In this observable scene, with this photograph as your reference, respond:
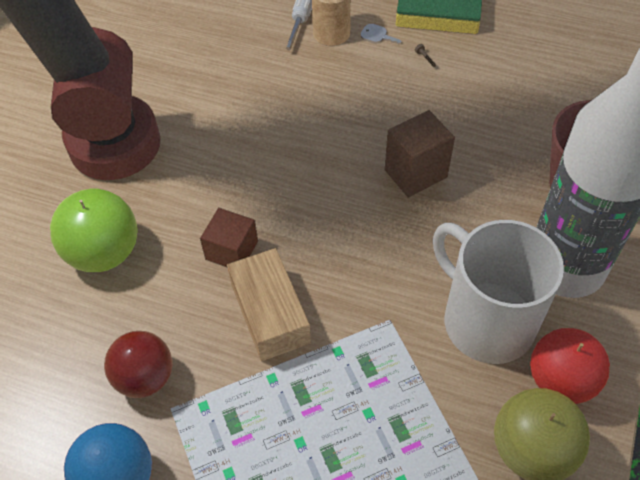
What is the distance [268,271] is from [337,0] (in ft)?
1.113

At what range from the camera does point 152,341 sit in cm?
66.1

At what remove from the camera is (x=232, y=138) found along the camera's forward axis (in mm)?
849

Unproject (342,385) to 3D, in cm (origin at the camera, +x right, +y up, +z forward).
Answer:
(2.0, -12.7, 69.0)

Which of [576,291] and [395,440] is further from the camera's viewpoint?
[576,291]

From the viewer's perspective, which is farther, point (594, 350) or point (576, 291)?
point (576, 291)

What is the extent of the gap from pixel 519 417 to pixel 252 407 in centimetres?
22.3

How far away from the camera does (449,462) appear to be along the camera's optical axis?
2.134 ft

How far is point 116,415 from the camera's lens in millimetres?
678

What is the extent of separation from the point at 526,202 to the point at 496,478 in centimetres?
28.4

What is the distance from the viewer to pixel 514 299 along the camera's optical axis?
72.9cm

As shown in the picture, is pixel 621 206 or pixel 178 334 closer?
pixel 621 206

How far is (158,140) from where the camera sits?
0.832 m

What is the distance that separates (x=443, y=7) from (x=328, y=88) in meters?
0.171

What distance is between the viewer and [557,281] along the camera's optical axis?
625mm

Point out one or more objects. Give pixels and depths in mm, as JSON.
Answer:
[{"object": "cube", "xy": [228, 237], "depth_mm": 731}, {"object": "ball", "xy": [138, 364], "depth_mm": 646}]

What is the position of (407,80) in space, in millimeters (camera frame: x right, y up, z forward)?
(98, 179, 892)

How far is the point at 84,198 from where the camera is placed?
0.718 m
